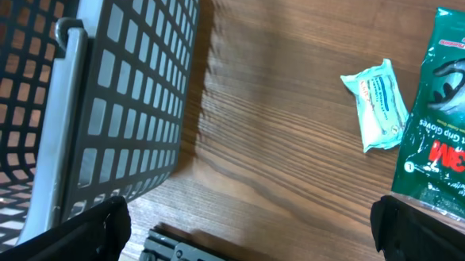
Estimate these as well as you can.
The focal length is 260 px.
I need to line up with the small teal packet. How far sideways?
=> right 7.1 in
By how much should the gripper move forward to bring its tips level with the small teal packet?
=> approximately 10.0 in
